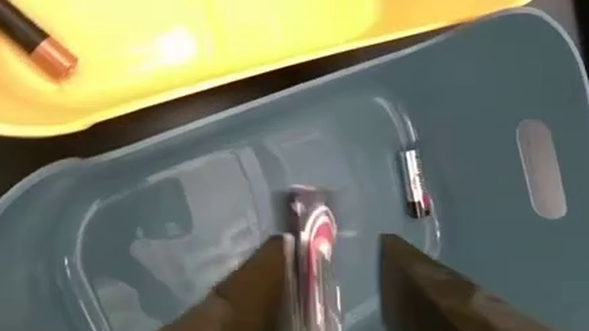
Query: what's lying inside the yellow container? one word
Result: battery
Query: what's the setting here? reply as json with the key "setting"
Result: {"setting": "plastic bins on a dark surface"}
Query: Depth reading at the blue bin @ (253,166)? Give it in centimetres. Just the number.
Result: 25.6
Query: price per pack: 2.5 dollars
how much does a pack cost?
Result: 2.5 dollars
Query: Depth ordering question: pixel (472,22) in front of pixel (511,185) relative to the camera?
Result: yes
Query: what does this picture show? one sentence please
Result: a gripper is reaching over a grey-blue plastic bin with a small battery in it, next to a yellow bin holding another battery.
